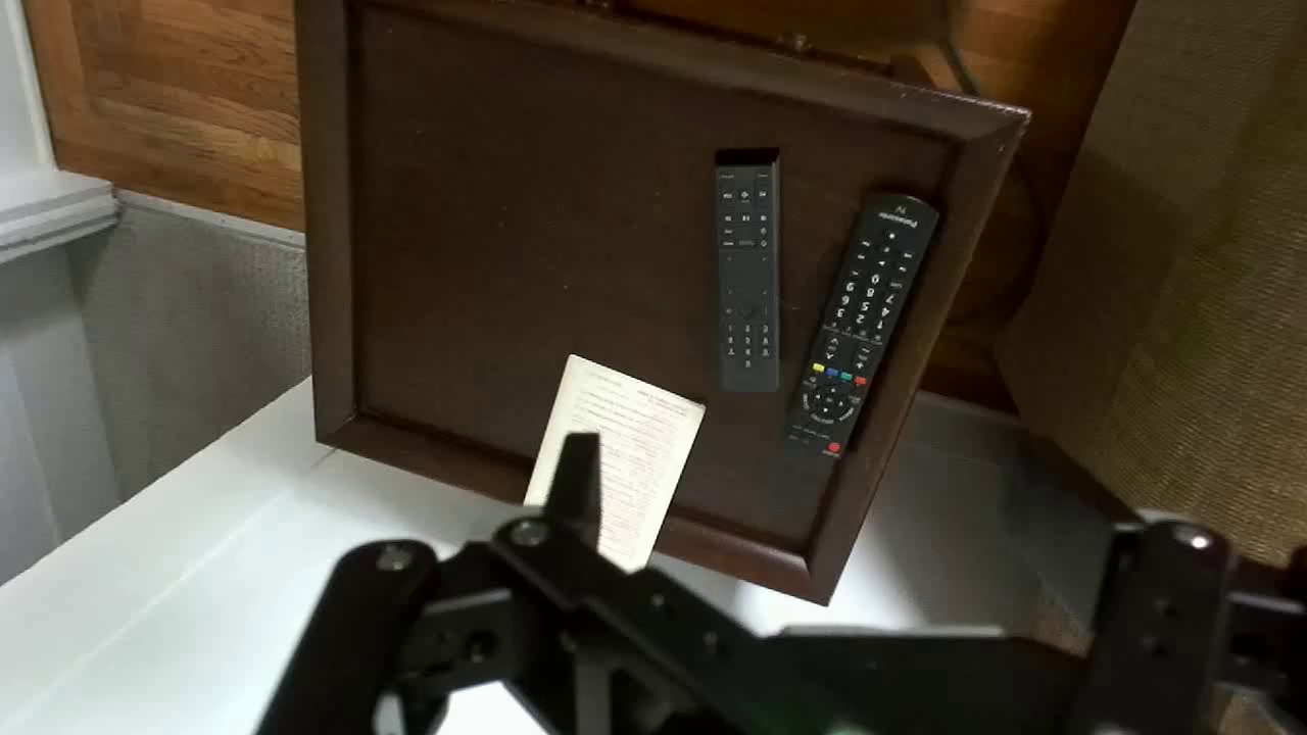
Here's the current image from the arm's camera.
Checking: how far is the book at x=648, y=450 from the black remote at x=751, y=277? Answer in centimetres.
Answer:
Roughly 18.4 cm in a straight line.
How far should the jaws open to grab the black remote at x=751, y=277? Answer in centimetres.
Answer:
I'd estimate 4.4 cm.
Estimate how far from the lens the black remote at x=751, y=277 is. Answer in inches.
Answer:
21.5 in or so.
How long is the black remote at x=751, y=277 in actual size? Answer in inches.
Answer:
Around 7.1 in long.
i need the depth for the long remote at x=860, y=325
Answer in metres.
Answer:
The camera is 0.536 m from the long remote at x=860, y=325.
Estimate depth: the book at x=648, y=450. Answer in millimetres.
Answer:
Looks like 643 mm.
